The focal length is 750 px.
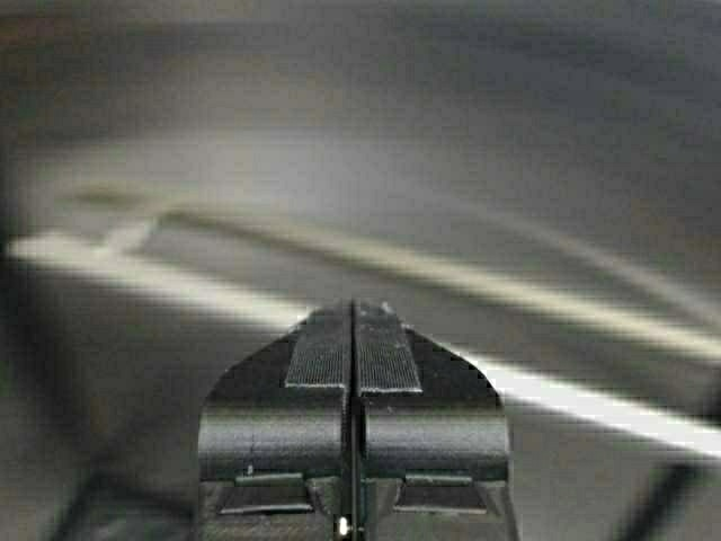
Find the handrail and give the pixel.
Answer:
(170, 287)

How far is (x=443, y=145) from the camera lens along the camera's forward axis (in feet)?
1.41

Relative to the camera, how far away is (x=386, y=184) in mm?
428

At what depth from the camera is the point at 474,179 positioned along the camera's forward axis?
16.82 inches

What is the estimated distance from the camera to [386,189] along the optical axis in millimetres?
427

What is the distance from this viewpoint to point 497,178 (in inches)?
16.81
